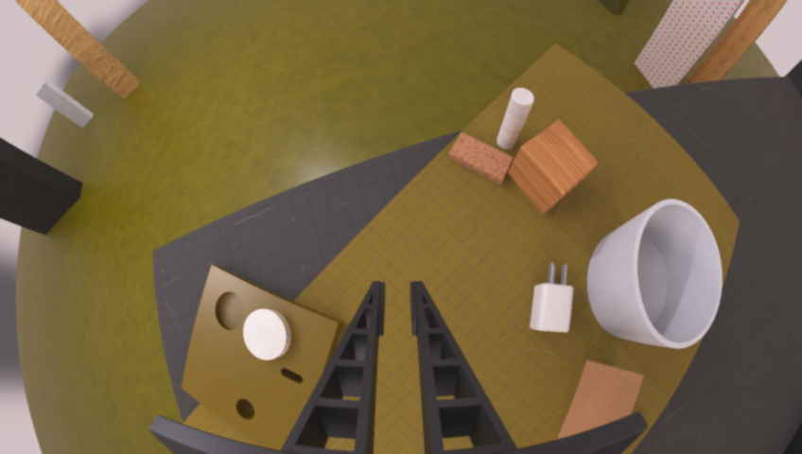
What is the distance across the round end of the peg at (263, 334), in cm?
4 cm
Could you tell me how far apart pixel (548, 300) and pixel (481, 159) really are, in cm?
13 cm
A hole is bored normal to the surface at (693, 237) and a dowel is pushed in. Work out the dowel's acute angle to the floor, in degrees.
2°
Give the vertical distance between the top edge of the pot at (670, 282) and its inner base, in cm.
7 cm
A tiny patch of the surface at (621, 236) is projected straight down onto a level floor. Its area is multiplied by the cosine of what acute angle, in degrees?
87°
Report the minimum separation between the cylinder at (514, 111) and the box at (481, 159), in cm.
1 cm
